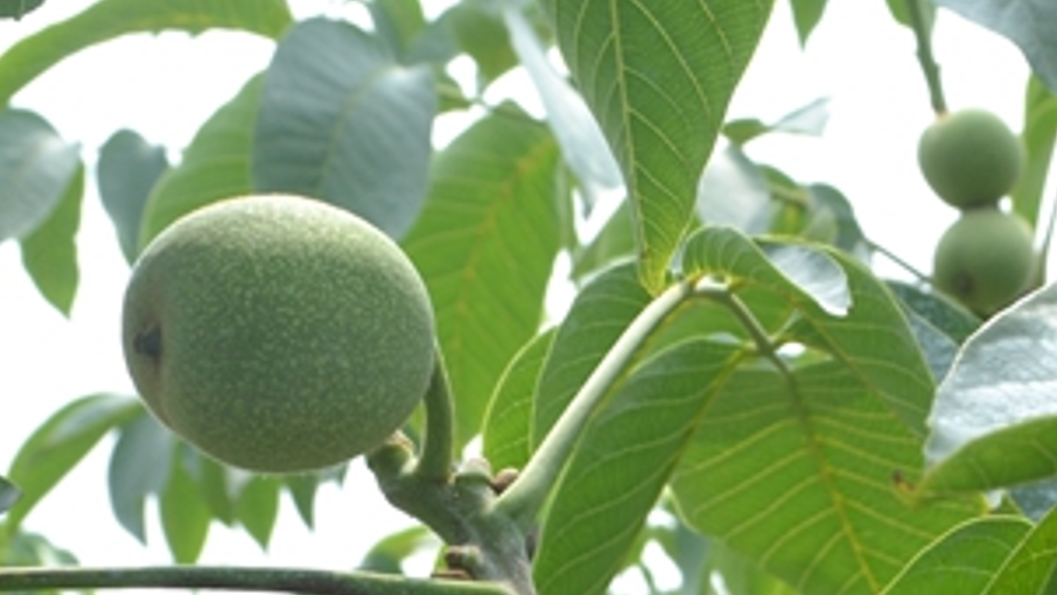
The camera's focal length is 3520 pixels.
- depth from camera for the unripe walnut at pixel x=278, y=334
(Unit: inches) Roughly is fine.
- 20 inches
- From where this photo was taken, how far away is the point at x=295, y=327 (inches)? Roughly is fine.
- 20 inches
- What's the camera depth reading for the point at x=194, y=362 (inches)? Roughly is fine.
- 20 inches
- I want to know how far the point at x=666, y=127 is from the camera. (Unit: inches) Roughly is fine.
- 18 inches
